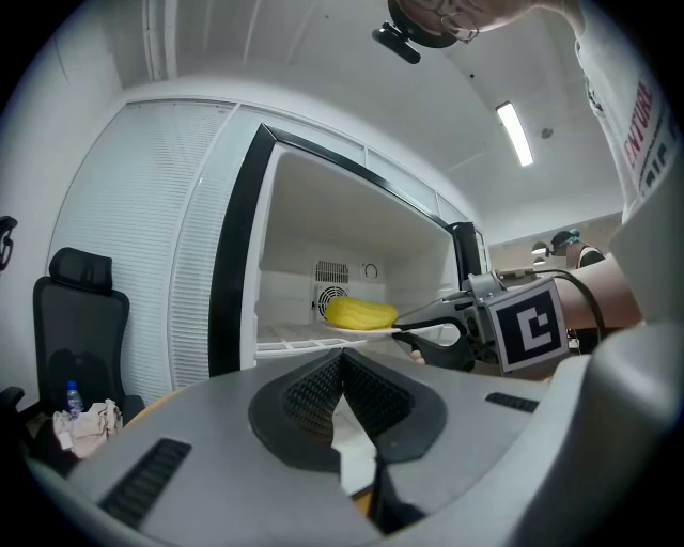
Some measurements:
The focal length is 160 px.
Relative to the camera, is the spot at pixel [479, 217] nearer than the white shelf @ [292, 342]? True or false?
False
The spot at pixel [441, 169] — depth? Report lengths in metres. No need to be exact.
2.07m, roughly.
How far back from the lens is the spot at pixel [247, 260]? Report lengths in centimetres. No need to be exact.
Estimated at 10cm.
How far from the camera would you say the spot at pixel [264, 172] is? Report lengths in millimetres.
Around 114mm.
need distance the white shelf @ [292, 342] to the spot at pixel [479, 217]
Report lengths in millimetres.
Roughly 4175mm in a straight line.
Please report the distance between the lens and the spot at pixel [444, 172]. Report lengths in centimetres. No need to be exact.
Maybe 210cm.
